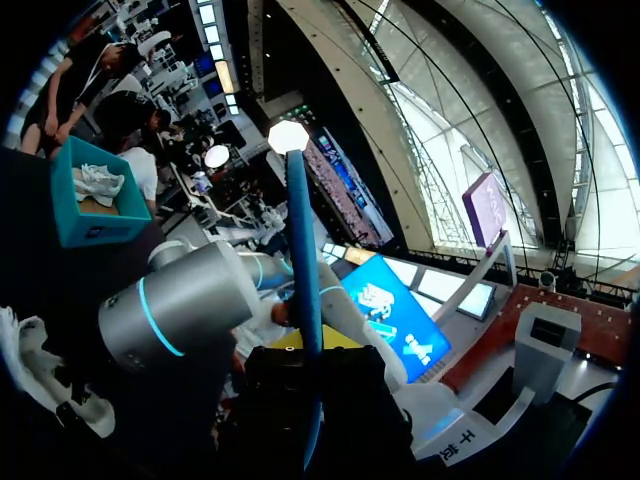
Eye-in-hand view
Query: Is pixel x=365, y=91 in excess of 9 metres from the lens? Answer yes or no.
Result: No
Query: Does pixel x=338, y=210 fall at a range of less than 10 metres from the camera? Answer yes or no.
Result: Yes
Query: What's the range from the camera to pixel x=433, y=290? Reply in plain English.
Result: Maybe 3.11 metres.
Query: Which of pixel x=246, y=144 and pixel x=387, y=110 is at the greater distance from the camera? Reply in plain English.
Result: Pixel x=246, y=144 is more distant.
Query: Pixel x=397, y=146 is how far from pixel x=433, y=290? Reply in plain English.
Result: Just about 4.00 metres.
